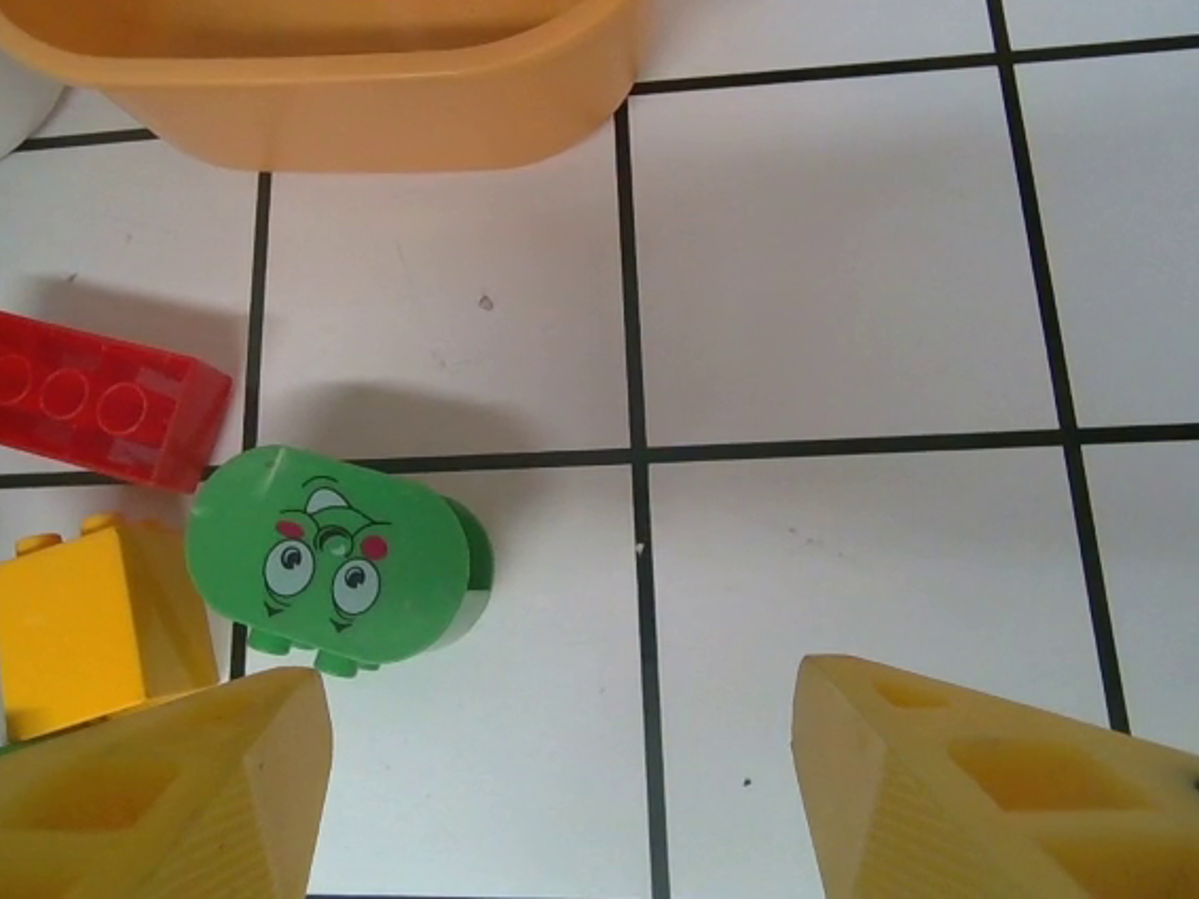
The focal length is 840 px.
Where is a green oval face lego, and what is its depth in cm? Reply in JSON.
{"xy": [339, 561], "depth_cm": 17.3}
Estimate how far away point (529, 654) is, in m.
0.20
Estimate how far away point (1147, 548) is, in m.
0.18
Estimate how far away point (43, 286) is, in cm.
23.3
